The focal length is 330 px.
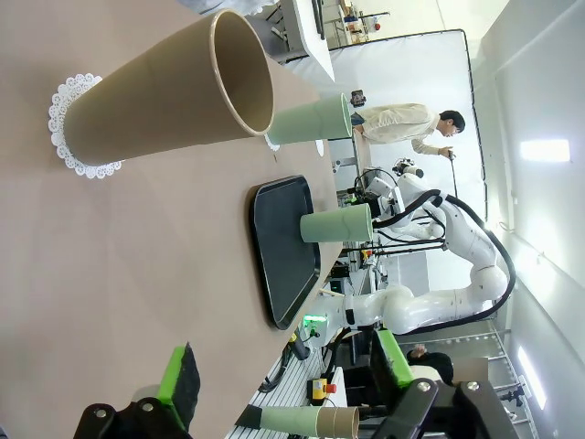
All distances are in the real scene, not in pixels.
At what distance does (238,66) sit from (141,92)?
8.2 centimetres

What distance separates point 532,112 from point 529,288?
1.819 meters

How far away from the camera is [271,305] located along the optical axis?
21.30 inches

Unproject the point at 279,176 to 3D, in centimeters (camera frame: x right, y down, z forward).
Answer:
(-1.7, -10.3, 68.7)

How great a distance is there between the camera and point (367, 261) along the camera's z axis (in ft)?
9.323

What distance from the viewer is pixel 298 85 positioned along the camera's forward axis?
0.913 meters

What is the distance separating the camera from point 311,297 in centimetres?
79.6

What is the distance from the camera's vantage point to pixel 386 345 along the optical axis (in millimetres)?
112

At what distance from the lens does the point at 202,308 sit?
38.5 centimetres

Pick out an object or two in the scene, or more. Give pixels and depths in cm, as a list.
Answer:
- tan cup [174,91]: 17.1 cm

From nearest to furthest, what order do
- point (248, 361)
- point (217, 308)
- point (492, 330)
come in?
point (217, 308) < point (248, 361) < point (492, 330)

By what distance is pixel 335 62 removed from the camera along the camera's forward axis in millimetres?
3361

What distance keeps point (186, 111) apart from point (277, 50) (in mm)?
4046

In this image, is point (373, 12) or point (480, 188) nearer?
point (480, 188)

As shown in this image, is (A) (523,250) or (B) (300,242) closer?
(B) (300,242)

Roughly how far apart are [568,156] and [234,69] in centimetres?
296.6

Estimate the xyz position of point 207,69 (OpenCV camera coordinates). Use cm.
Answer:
(-4.2, -8.2, 15.8)

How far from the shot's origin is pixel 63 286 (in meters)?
0.212
